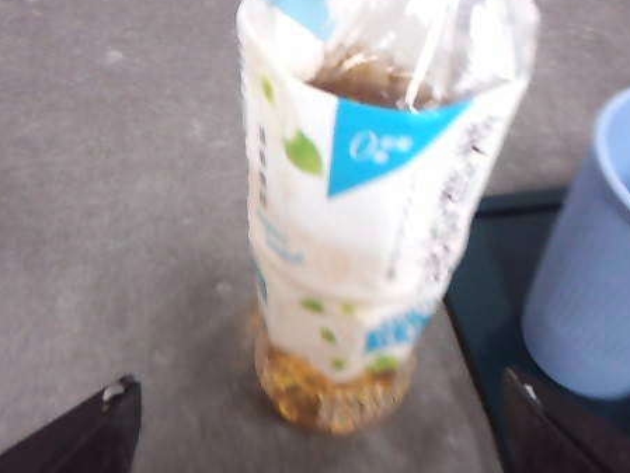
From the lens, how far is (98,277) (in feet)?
0.93

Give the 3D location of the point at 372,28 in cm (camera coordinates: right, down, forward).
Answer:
(1.0, -3.7, 11.4)

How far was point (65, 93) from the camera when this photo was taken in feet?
1.16

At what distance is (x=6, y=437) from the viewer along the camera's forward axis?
241 mm

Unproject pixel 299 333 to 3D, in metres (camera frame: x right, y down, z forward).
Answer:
(-0.004, 0.026, 0.173)

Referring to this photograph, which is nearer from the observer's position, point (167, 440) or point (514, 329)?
point (167, 440)

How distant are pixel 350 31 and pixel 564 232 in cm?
13.8

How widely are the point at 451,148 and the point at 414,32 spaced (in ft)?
0.07

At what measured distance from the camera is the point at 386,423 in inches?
9.92

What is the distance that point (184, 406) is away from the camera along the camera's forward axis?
0.826ft

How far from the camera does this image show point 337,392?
204mm

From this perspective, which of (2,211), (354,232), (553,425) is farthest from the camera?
(2,211)

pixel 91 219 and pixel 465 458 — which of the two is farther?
pixel 91 219

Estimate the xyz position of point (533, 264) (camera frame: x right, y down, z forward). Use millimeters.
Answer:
(102, 13, 297)

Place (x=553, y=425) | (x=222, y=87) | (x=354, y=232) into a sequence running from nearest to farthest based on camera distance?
(x=553, y=425) → (x=354, y=232) → (x=222, y=87)

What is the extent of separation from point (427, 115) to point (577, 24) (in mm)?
368

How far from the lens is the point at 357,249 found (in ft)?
0.46

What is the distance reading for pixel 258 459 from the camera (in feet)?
0.79

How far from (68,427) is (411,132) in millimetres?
75

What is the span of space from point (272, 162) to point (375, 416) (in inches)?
5.62

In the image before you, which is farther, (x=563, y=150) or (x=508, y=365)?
(x=563, y=150)

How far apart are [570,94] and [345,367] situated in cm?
27.0

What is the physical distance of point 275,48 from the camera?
0.12 m
